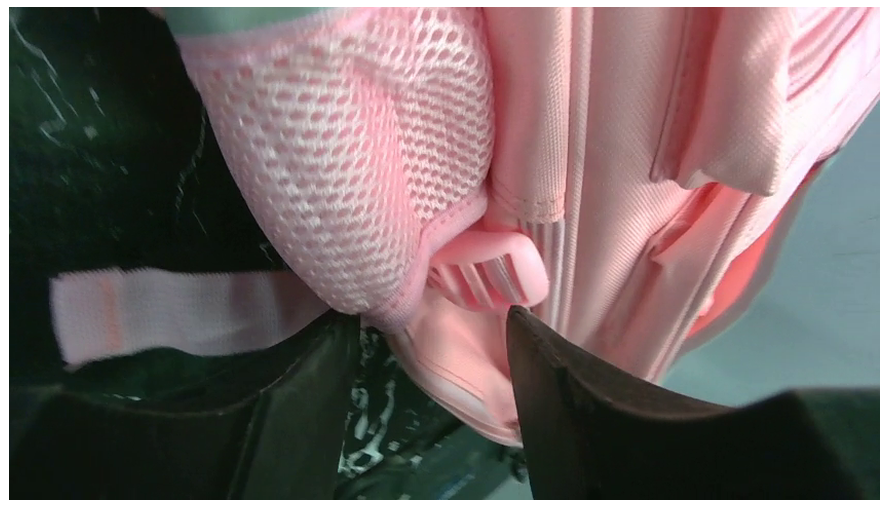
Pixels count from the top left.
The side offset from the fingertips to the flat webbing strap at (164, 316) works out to 8.4 centimeters left.
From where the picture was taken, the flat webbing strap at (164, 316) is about 14.0 centimeters away.
